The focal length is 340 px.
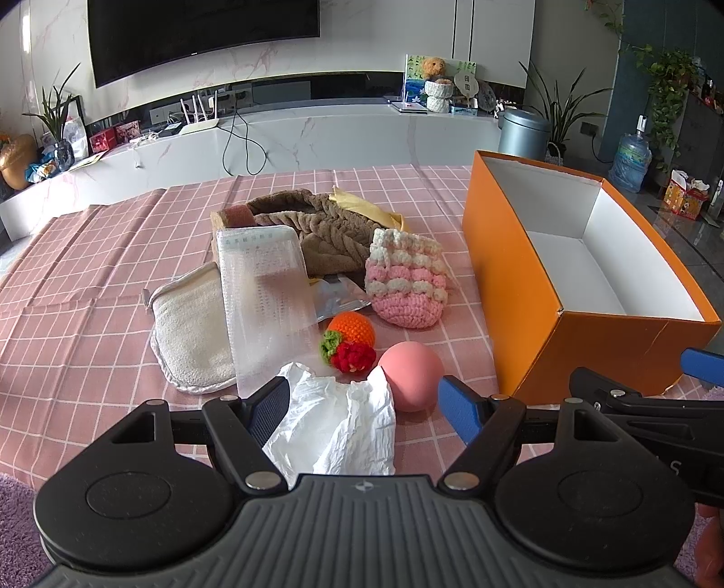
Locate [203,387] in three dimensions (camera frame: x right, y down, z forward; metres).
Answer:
(-0.139, 0.074, 0.263)

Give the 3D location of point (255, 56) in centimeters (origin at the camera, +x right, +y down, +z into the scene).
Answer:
(-53.9, -122.7, 129.3)

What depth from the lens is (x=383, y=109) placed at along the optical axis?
1473 millimetres

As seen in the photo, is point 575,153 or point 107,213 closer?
point 107,213

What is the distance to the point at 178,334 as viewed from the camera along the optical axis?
294 millimetres

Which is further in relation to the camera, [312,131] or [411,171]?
[312,131]

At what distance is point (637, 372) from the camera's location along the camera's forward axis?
0.228 meters

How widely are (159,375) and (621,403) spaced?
0.349 meters

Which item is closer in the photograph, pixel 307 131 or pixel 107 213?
pixel 107 213

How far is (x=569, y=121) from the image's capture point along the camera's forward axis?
1.476 m

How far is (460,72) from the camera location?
143.1 cm

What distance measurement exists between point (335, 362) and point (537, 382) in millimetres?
168

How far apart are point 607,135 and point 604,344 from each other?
2516mm

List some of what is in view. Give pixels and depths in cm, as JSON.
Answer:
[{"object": "orange crocheted fruit", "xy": [352, 329], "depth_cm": 28.0}, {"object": "brown knitted cloth", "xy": [326, 226], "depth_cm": 35.5}, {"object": "smooth pink ball", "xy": [411, 375], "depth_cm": 24.1}, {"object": "crumpled white tissue", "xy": [335, 425], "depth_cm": 22.8}, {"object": "pink-and-white crocheted pouch", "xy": [405, 285], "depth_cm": 31.6}, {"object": "pink checked tablecloth", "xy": [91, 280], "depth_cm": 38.0}]

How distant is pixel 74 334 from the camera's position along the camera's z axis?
0.305 meters

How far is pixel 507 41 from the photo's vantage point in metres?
1.327

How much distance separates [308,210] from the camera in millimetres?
449

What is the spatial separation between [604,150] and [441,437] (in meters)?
2.608
